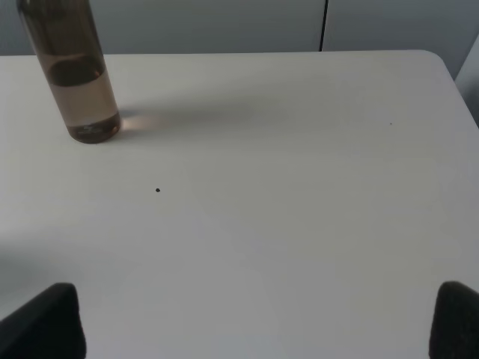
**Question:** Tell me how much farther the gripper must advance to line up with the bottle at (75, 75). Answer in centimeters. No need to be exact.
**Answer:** Roughly 39 cm ahead of the tips.

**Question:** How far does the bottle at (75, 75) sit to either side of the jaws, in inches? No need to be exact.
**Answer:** Looks like 6 in to the left.

